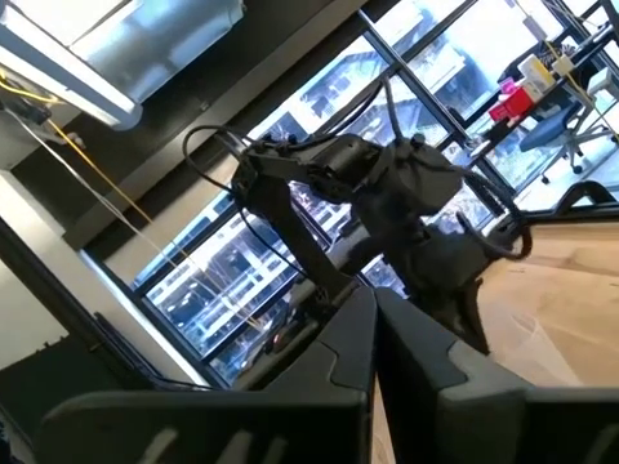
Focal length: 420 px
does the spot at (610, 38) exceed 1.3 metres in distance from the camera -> Yes
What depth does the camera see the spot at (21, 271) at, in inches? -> Looks like 27.9 inches.
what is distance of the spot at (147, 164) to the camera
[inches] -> It's 135.5 inches away.
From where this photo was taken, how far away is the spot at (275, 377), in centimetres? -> The depth is 121.7 centimetres.
